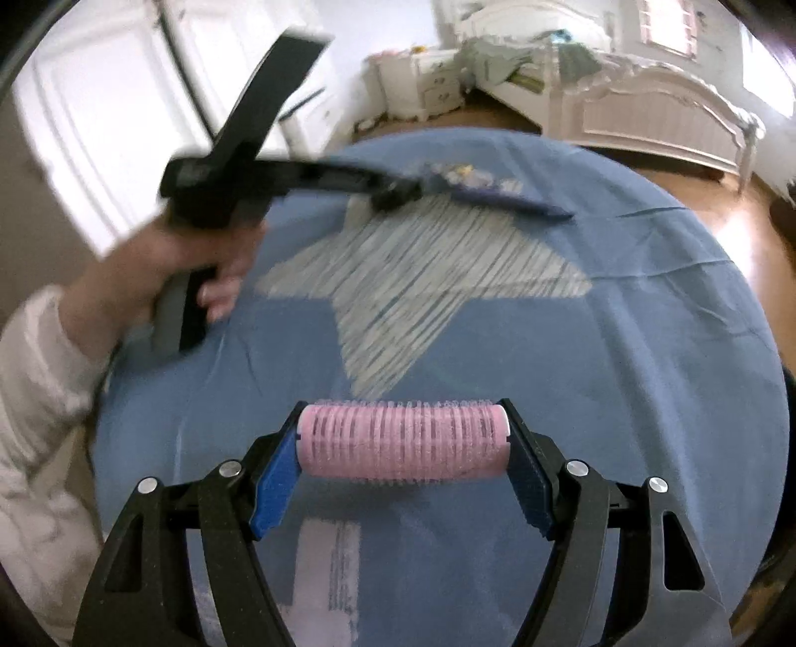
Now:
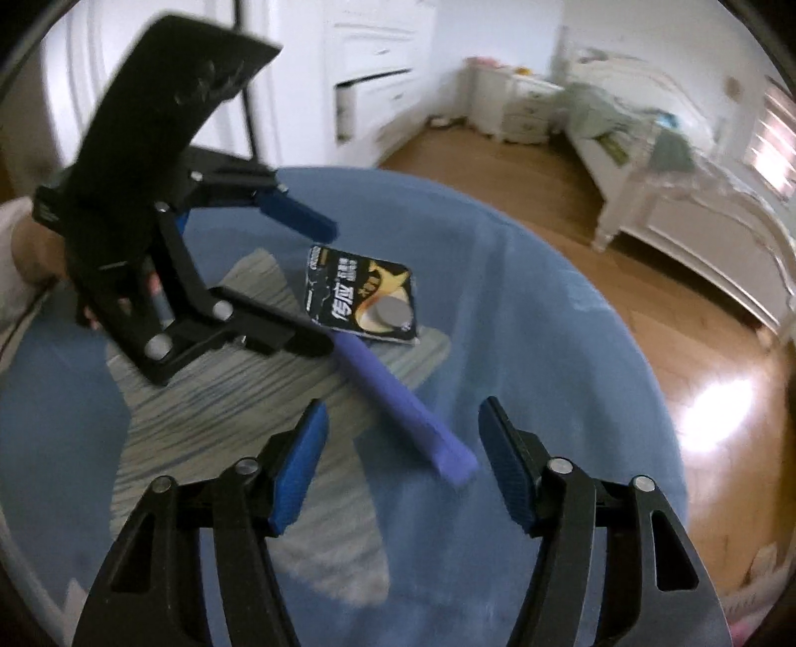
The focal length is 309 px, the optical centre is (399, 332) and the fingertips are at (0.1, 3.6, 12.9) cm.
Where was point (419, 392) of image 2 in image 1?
[522, 200]
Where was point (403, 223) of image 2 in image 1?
[443, 150]
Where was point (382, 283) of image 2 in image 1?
[463, 169]
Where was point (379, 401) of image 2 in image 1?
[507, 205]
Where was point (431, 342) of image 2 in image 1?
[510, 182]
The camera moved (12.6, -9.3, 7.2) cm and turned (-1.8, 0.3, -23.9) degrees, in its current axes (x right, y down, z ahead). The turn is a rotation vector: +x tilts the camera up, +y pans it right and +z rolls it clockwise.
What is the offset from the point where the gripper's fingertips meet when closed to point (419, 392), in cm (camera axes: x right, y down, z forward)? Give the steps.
In image 1: (522, 200)
Lens distortion: too large to triangulate
Depth: about 14.5 cm
Right of the camera = (x - centre x) * depth / focal length = (419 - 399) * 14.5 / 309 = 0.9 cm
Down from the camera = (y - centre y) * depth / focal length = (392 - 332) * 14.5 / 309 = 2.8 cm
Offset = (right, down, depth) - fingertips = (0.9, 2.8, 14.5) - (0.1, 3.6, 12.9) = (0.8, -0.8, 1.6) cm
If I closed now, would that point be between the fingertips? no
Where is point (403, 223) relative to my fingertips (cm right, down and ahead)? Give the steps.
In image 1: (443, 150)
Lens distortion: too large to triangulate
Depth: about 21.7 cm
Right of the camera: about 0.3 cm
Down from the camera: about -8.0 cm
Offset = (right, down, depth) - fingertips = (0.3, -8.0, 21.7) - (0.1, 3.6, 12.9) = (0.2, -11.6, 8.8) cm
If I closed now, would that point be between the fingertips? no
